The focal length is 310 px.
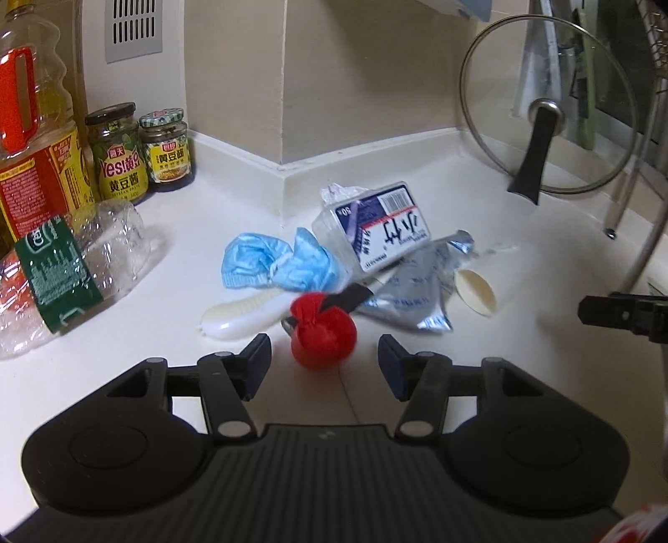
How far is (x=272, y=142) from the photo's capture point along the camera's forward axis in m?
0.281

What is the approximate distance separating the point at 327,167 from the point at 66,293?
0.886 ft

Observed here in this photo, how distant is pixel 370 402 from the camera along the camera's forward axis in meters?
0.171

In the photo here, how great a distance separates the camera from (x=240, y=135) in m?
0.314

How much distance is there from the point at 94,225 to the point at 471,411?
311mm

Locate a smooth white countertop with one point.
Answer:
[123, 365]

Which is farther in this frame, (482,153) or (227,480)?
(482,153)

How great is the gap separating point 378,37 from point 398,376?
1.131ft

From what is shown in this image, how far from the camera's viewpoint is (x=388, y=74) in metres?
0.324

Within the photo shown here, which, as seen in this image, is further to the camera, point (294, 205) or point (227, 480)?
point (294, 205)

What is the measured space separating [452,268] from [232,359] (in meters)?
0.192

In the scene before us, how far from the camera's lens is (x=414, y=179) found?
0.441m

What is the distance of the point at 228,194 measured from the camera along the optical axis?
34.9cm

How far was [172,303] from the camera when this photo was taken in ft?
0.723

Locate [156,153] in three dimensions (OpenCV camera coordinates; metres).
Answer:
(-0.211, -0.140, 0.330)

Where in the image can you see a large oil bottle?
(34, 125)

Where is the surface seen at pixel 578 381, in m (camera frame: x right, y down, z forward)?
(0.204, 0.093, 0.178)

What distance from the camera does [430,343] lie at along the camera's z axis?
0.683ft

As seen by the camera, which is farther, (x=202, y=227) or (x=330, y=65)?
(x=202, y=227)
